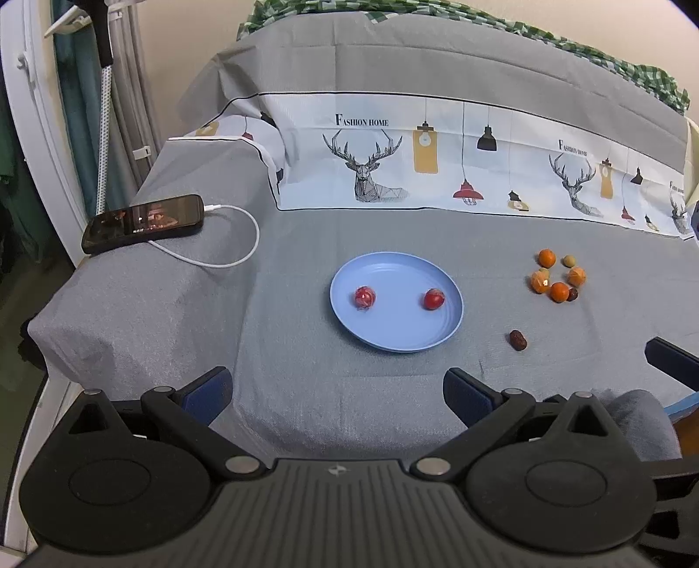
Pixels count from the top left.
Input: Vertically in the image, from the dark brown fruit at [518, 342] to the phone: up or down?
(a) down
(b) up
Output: (b)
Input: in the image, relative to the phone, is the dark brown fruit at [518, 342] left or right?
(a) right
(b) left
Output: (a)
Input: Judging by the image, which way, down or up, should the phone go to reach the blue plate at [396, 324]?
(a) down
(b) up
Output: (a)
